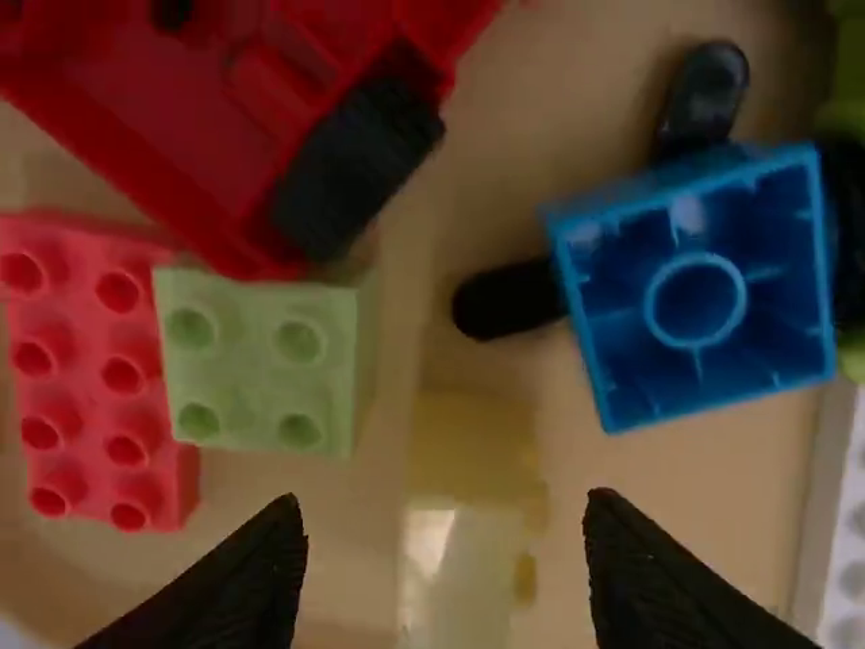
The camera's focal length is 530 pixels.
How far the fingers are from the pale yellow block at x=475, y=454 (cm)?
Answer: 1.4 centimeters
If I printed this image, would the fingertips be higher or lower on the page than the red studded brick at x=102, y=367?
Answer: lower
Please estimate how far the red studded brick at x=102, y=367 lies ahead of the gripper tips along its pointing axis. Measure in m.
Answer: 0.015 meters
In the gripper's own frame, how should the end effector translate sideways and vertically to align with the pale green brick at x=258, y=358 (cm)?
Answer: 3.1 centimeters left; 3.0 centimeters up
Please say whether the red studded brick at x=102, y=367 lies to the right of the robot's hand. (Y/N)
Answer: N
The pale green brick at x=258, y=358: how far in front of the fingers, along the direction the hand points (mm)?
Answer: 6 millimeters
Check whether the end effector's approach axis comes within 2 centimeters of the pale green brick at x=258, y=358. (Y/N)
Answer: N
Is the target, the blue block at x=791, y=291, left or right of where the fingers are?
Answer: right
